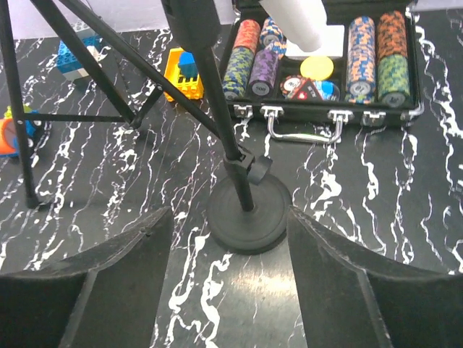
Looking at the tripod leg at pixel x=17, y=109, you'd find the gripper off to the right in this shot.
Camera depth of the tripod leg at pixel x=17, y=109 relative to the microphone at pixel x=301, y=18: farther.
direction to move the tripod leg at pixel x=17, y=109 to reach the microphone at pixel x=301, y=18, left or right: right
Considering only the image's vertical axis, the way the tripod leg at pixel x=17, y=109 lies from the microphone at pixel x=301, y=18 is down.
